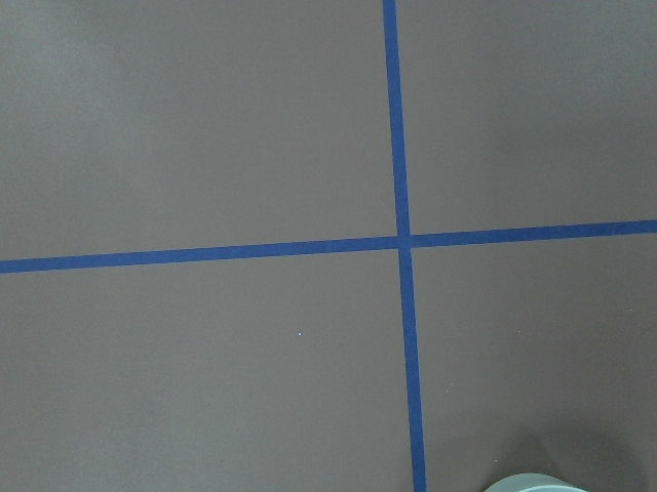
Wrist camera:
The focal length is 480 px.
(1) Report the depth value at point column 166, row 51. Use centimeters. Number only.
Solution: 37.7
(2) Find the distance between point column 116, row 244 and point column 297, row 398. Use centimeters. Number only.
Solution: 18.8
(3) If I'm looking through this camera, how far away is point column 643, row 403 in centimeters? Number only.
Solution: 36.1
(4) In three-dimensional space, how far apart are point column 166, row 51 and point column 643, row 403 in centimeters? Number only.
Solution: 46.0
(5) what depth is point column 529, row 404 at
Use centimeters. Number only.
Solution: 36.5
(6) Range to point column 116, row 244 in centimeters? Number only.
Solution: 37.8
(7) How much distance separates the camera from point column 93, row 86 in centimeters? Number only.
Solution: 37.9
